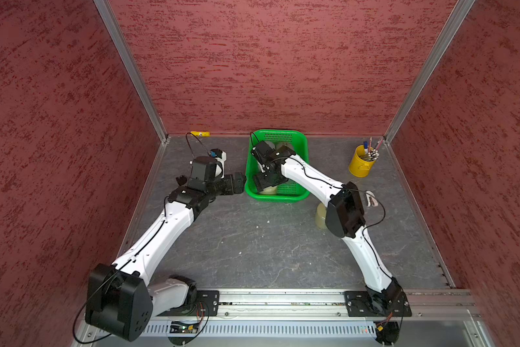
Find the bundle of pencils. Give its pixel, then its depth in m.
(370, 154), 0.941 m
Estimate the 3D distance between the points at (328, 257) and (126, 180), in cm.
83.9
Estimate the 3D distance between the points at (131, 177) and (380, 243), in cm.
102.7
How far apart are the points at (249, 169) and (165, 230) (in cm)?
52.1
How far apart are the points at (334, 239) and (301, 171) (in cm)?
39.5
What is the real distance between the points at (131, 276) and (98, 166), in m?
0.534
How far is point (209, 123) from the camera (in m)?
1.217
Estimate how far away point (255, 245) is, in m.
0.880
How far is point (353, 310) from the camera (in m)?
0.745
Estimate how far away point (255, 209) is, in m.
0.971
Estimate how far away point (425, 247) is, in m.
0.885
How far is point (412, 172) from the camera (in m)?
1.094
